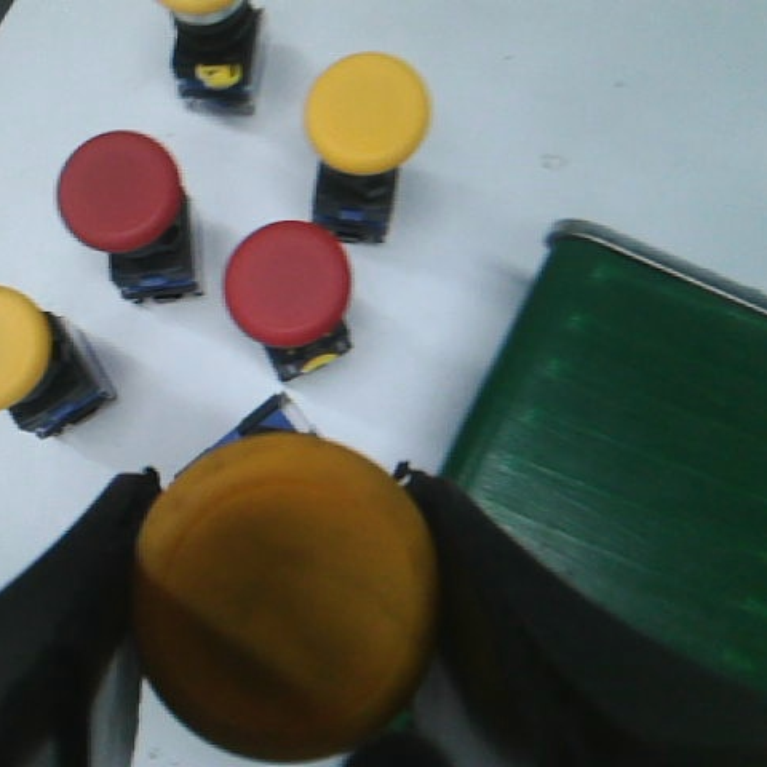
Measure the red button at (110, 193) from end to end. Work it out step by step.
Real size ≈ 3.7 cm
Edge pixels: (61, 210), (178, 171)
Size in pixels = √((178 - 61)² + (210 - 171)²) = 123 px
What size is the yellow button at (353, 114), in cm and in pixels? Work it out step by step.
Real size ≈ 3.7 cm
Edge pixels: (306, 114), (429, 114)
Size in pixels = 429 - 306 = 123 px
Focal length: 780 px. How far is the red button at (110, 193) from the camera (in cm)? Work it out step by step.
Distance from the camera = focal length · real size / size in pixels = 780 · 3.7 / 123 = 23.5 cm
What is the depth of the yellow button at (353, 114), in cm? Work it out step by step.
Distance from the camera = focal length · real size / size in pixels = 780 · 3.7 / 123 = 23.5 cm
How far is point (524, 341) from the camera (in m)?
0.229
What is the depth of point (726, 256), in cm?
29.6
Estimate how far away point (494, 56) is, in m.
0.316
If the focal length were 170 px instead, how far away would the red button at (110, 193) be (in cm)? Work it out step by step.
Distance from the camera = focal length · real size / size in pixels = 170 · 3.7 / 123 = 5.1 cm
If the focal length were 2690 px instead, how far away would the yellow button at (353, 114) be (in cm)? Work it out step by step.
Distance from the camera = focal length · real size / size in pixels = 2690 · 3.7 / 123 = 80.9 cm
